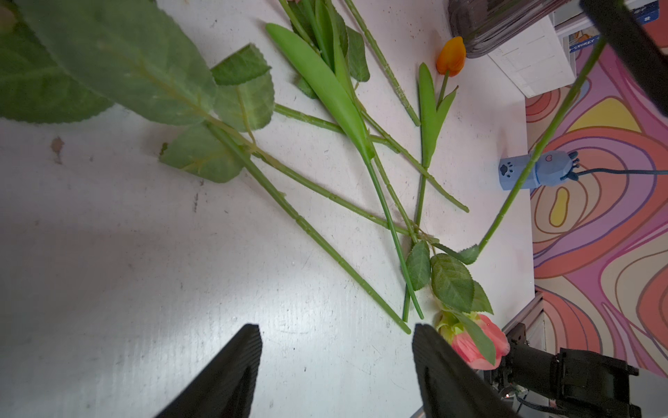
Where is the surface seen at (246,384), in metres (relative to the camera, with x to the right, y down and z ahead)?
(-0.032, 0.060, 0.084)

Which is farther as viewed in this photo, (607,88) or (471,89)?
(607,88)

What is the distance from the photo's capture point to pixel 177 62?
3.64 inches

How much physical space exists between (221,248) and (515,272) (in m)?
0.57

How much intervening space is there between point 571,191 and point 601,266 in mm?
171

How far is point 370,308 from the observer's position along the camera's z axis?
0.22 m

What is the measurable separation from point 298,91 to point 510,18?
0.33m

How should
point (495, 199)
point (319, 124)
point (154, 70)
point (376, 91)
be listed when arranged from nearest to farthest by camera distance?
point (154, 70) < point (319, 124) < point (376, 91) < point (495, 199)

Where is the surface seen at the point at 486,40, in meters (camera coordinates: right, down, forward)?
(0.216, -0.220, 0.332)

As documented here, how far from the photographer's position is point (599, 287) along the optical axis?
53.5cm

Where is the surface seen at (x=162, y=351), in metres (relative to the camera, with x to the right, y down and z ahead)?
(-0.089, 0.071, 0.120)

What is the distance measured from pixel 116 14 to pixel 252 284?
0.426 feet

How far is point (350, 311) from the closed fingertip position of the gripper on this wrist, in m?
0.11

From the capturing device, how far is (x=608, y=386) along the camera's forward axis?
30.4cm

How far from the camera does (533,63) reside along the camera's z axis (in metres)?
0.45

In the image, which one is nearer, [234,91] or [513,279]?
[234,91]

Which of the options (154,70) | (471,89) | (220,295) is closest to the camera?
(154,70)

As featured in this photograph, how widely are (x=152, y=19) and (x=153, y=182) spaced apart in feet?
0.23

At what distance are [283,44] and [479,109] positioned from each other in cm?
37.1

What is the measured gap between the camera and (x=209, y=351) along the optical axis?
134 mm

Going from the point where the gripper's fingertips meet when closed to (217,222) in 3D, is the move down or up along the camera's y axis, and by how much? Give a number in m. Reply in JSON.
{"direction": "up", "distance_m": 0.041}

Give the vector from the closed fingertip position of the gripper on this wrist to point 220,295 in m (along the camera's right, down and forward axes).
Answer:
(-0.068, 0.000, 0.043)

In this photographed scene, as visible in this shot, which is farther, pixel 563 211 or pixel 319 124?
pixel 563 211

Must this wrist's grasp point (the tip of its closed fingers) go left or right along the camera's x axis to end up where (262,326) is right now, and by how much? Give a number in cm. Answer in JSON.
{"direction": "left", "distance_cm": 4.8}

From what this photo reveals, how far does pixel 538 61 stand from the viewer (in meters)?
0.45

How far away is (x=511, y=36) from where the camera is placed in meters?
0.33

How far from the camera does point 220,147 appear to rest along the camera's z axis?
0.413ft
